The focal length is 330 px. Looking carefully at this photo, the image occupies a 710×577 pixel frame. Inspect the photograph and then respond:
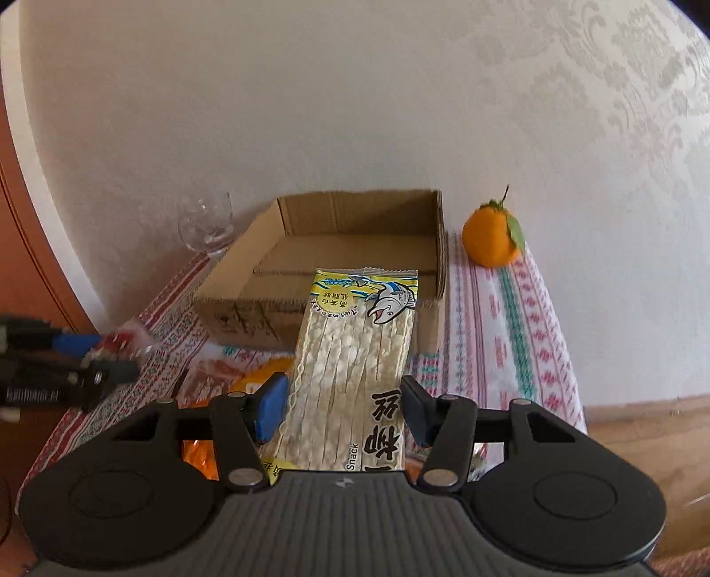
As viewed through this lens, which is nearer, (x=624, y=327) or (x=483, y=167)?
(x=483, y=167)

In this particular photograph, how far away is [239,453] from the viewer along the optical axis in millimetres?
65

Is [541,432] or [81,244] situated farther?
[81,244]

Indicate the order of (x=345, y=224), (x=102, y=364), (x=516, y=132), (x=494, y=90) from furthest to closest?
1. (x=345, y=224)
2. (x=516, y=132)
3. (x=494, y=90)
4. (x=102, y=364)

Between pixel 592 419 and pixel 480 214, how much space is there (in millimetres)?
739

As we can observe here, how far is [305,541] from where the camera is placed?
0.135 feet

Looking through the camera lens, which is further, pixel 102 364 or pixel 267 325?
pixel 267 325

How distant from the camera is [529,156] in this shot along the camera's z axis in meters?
0.380

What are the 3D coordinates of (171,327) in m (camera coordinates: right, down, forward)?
(-0.232, 0.029, 0.396)

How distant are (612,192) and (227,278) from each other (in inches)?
22.67

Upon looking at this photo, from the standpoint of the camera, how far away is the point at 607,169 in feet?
1.140

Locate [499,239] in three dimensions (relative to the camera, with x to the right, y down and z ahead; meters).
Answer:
(0.189, -0.081, 0.368)

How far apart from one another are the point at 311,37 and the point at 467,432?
48.3cm

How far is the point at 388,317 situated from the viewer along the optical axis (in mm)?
150

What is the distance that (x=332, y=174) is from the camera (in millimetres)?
471

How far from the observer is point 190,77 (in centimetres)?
39.4

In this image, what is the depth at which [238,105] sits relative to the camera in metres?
0.421

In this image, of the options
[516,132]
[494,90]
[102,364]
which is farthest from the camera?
[516,132]

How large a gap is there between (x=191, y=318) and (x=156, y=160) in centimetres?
34.1

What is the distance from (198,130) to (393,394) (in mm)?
534

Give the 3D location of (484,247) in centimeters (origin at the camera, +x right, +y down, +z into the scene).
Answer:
(17.4, -7.3, 38.5)

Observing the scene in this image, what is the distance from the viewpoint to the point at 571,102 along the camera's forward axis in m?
0.309

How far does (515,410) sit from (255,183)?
52.1 centimetres
